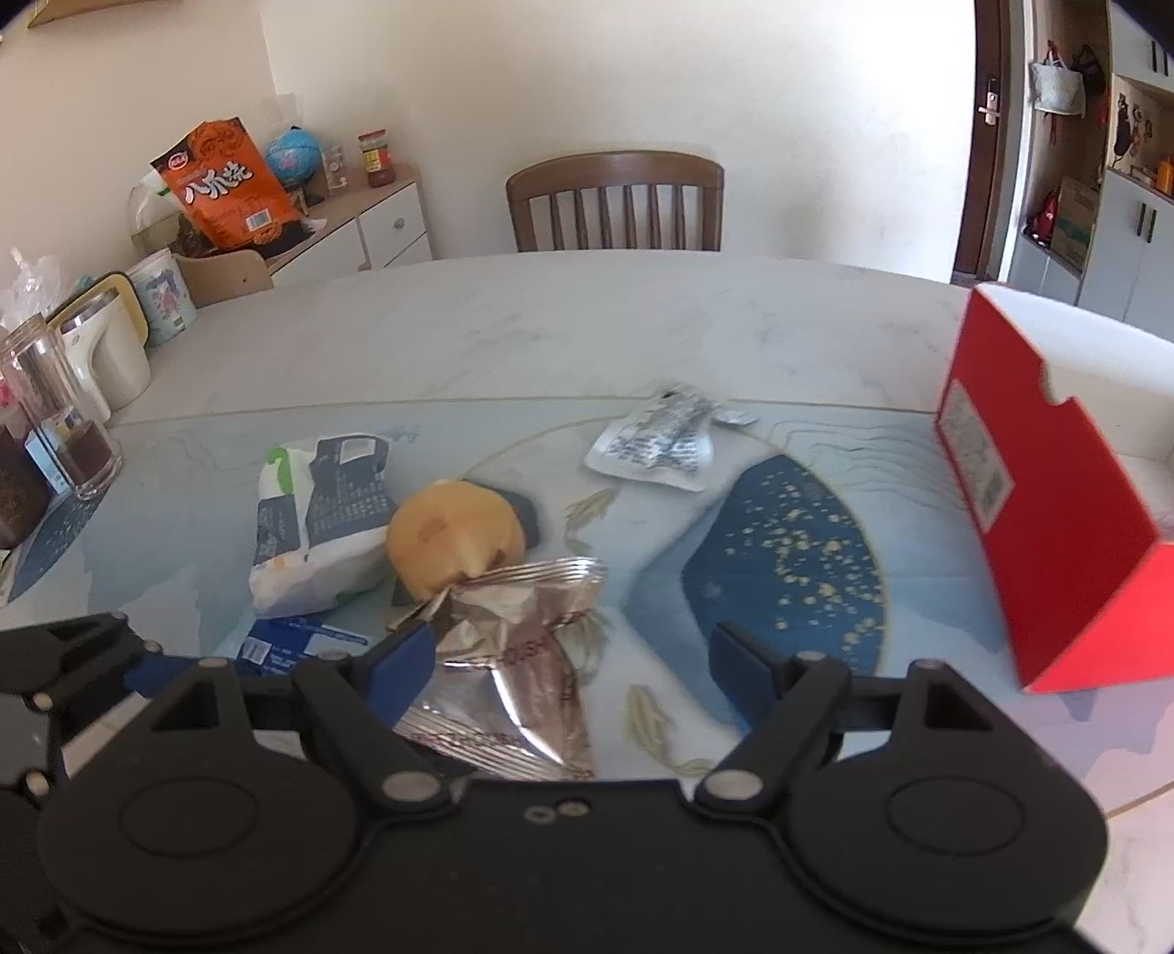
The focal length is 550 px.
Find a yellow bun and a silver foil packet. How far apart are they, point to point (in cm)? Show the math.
Yellow bun: at (452, 536), depth ≈ 20.7 cm
Silver foil packet: at (507, 661), depth ≈ 18.8 cm
Gap in the image plane ≈ 4.9 cm
Depth gap = 20.7 - 18.8 = 1.9 cm
Straight-line distance = √(gap in the image plane² + depth gap²) = √(4.9² + 1.9²) = 5.3 cm
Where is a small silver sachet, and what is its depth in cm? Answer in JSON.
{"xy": [657, 445], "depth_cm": 30.7}
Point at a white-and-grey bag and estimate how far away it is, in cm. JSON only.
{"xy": [323, 507], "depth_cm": 24.3}
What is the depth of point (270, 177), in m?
0.607
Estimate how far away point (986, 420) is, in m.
0.243
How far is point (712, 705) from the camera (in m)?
0.208
